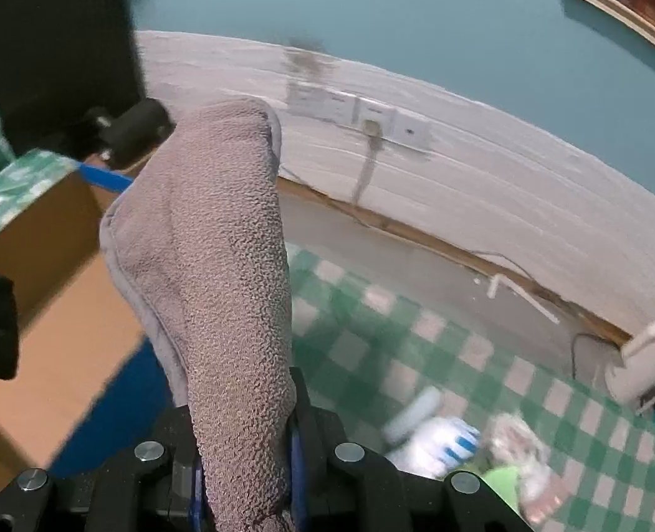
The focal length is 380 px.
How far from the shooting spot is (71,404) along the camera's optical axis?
29.2 cm

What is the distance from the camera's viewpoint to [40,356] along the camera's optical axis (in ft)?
1.030

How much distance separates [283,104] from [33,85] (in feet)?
2.033

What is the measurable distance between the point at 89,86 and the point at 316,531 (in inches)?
43.24

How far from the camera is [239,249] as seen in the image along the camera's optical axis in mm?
109

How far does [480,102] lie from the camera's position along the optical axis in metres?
0.684

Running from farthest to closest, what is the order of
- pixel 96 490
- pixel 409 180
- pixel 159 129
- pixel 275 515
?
pixel 159 129 > pixel 409 180 > pixel 275 515 > pixel 96 490

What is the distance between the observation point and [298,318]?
1.211 feet

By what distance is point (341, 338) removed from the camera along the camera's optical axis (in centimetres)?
37.0

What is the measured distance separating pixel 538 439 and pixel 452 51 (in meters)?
0.658

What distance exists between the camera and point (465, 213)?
0.883m

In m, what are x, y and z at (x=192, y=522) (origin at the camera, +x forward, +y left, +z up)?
(0.060, 0.024, -0.051)

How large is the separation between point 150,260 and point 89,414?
5.21 inches

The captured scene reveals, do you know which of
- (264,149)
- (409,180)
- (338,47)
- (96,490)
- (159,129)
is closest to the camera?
(96,490)

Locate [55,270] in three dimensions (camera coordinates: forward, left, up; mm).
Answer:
(370, 316, -2)

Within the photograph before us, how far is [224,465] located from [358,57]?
0.814 metres

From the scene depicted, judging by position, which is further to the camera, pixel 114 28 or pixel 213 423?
pixel 114 28

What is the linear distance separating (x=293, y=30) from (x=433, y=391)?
75.4 cm

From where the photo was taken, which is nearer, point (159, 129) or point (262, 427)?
point (262, 427)

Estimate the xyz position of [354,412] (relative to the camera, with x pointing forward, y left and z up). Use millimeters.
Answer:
(333, -28, -132)

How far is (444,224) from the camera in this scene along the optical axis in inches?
36.67

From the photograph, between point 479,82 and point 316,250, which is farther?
point 316,250

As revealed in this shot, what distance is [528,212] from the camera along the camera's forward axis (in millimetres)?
798
